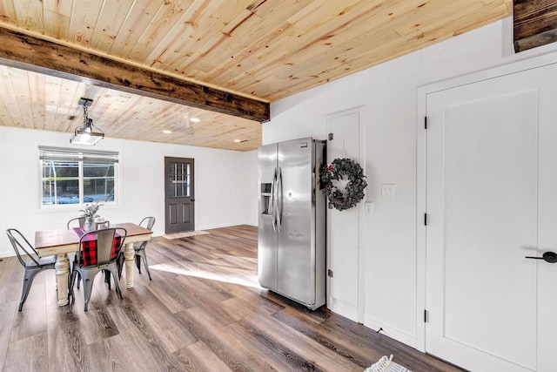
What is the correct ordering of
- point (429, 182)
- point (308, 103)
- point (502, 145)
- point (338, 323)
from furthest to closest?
point (308, 103), point (338, 323), point (429, 182), point (502, 145)

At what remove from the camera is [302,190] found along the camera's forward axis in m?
2.83

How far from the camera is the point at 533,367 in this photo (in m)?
1.67

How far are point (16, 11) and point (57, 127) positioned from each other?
4209 mm

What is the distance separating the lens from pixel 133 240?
340 centimetres

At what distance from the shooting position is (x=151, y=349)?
216 cm

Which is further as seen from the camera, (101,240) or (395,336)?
(101,240)

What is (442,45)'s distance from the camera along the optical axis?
6.64 ft

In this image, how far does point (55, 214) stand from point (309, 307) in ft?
19.0

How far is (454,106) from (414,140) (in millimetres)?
372

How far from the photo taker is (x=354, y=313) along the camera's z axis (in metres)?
2.62

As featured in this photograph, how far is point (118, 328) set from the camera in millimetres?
2479

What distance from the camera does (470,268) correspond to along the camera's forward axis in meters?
1.92

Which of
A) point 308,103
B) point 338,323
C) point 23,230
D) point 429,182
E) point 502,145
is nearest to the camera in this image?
point 502,145

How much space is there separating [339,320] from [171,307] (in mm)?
1902

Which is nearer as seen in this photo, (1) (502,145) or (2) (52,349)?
(1) (502,145)

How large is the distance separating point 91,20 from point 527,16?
264 cm

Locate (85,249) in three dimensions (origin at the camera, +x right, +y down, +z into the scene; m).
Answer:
(-2.23, 0.74, 2.89)

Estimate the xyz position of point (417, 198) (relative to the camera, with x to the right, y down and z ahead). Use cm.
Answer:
(121, 11, 218)

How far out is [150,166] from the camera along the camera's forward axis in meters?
6.66

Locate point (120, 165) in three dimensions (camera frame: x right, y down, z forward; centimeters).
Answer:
(-391, -52, 618)

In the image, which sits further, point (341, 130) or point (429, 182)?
point (341, 130)

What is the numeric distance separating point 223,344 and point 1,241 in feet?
18.0
